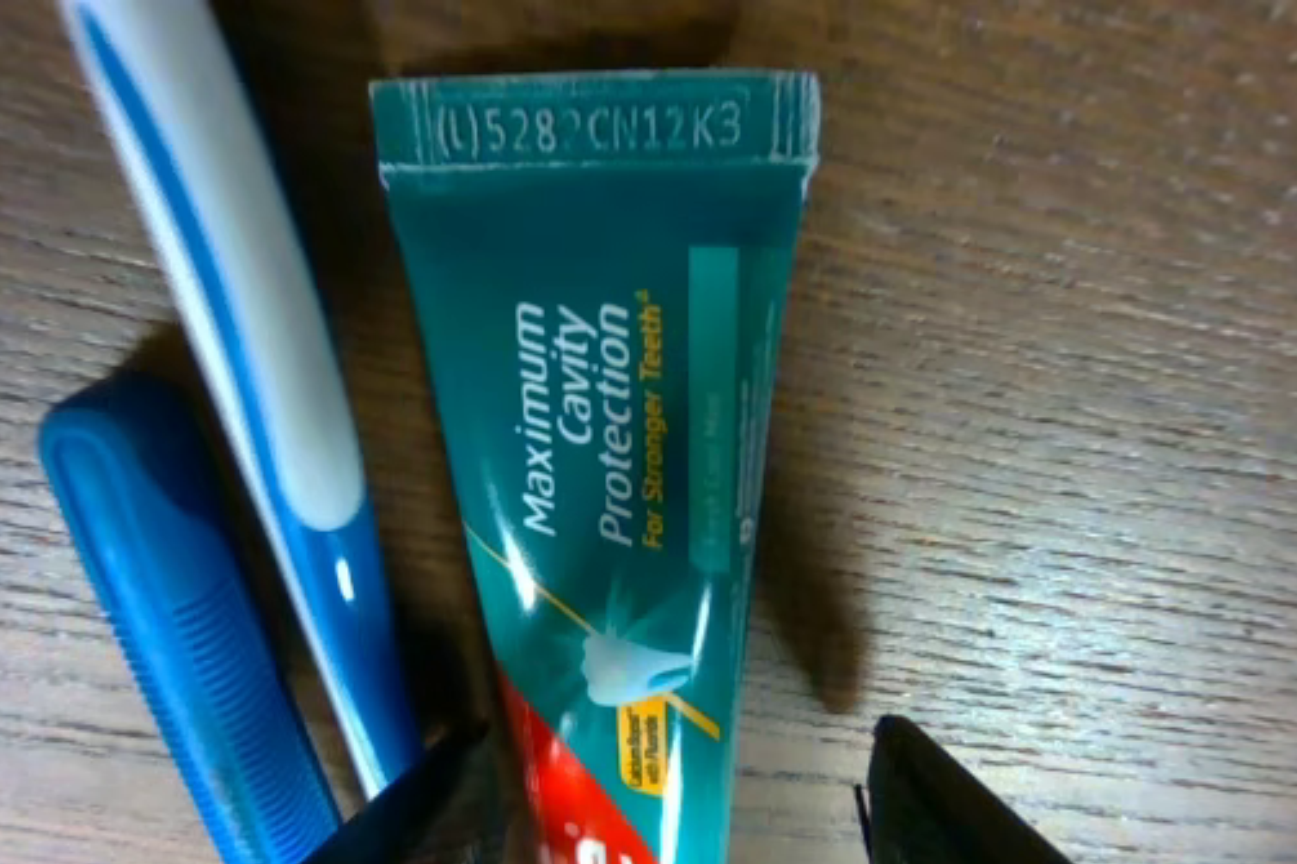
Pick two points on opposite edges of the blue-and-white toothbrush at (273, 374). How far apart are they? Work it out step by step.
Physical span ≈ 1.1 cm
Opposite edges: (214, 398), (332, 352)
Span in pixels = √((332 − 214)² + (398 − 352)²) = 127 px
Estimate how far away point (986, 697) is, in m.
0.101
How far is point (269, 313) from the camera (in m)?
0.066
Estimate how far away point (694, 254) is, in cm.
6.3
